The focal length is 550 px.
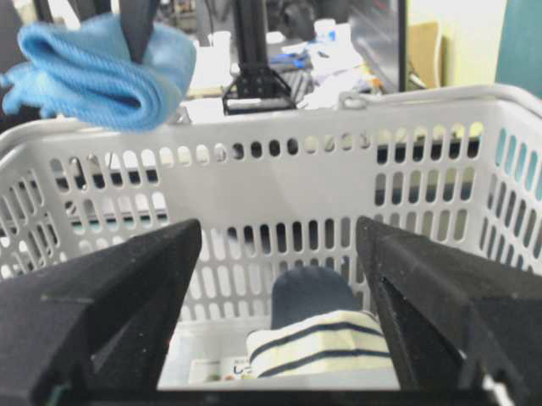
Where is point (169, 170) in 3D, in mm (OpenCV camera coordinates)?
(-83, -34, 467)

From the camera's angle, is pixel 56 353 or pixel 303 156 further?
pixel 303 156

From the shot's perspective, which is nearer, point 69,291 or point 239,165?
point 69,291

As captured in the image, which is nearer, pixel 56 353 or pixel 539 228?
pixel 56 353

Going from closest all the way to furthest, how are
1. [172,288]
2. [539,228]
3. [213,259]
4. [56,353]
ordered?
1. [56,353]
2. [172,288]
3. [539,228]
4. [213,259]

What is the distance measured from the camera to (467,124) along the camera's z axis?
451 millimetres

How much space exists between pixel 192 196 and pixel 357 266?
175mm

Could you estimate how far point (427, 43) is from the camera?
230.7 cm

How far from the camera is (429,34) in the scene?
2289mm

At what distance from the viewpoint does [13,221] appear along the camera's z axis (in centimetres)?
42.4

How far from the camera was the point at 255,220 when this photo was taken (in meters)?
0.490

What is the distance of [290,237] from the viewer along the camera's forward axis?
49.7 centimetres

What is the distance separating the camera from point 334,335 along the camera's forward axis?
351mm

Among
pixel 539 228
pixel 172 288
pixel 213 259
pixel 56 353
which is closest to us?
pixel 56 353

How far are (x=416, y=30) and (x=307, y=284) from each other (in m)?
2.076

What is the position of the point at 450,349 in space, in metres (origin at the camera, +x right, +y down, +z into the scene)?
(0.039, 0.029, 0.116)

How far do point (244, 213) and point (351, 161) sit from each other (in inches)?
4.09

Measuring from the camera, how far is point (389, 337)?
128 millimetres

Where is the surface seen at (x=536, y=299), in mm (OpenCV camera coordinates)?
(42, 14, 85)

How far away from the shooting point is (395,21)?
3.349 ft

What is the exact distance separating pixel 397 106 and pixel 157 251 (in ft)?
1.193

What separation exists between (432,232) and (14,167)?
1.169 feet

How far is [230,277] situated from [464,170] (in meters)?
0.228
